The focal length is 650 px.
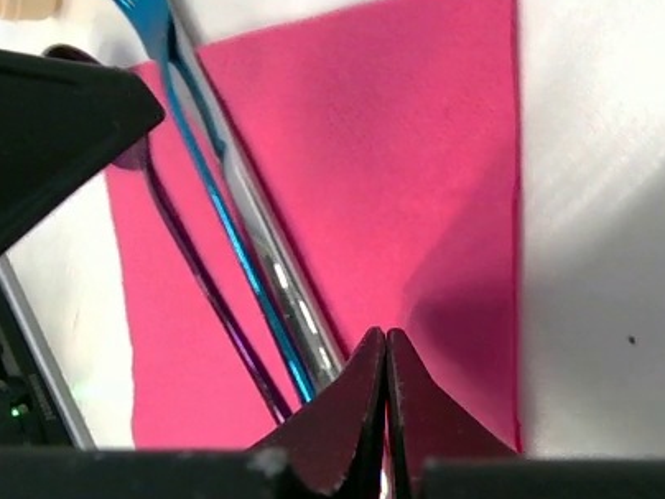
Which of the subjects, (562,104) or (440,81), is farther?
(440,81)

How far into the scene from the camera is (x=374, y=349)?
13.1 cm

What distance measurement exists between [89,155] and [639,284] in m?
0.11

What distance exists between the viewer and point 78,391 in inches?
14.08

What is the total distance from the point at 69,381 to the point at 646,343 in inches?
12.90

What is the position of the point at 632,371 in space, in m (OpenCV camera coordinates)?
(0.056, 0.023, 0.114)

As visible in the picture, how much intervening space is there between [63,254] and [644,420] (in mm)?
297

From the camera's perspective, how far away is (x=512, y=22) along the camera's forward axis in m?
0.12

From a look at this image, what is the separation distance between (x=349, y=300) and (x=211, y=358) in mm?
83

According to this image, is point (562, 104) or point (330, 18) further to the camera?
point (330, 18)

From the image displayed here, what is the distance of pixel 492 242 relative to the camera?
0.13 m

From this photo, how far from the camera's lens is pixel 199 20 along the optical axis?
205 mm

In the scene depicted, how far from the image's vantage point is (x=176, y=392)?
0.26 meters

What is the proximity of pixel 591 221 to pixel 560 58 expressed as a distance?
30mm

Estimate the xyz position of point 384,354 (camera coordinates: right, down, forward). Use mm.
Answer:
(11, 21, 129)

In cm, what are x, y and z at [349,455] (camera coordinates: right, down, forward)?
(0.2, 2.5, 7.9)

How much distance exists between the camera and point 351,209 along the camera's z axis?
0.540 ft

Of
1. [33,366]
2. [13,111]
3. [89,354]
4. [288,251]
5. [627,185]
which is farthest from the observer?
[33,366]

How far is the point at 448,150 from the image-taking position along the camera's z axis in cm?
13.8

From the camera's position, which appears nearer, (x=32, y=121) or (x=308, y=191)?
(x=32, y=121)

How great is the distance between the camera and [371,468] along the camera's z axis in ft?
0.27

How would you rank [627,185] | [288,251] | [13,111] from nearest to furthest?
[627,185]
[13,111]
[288,251]
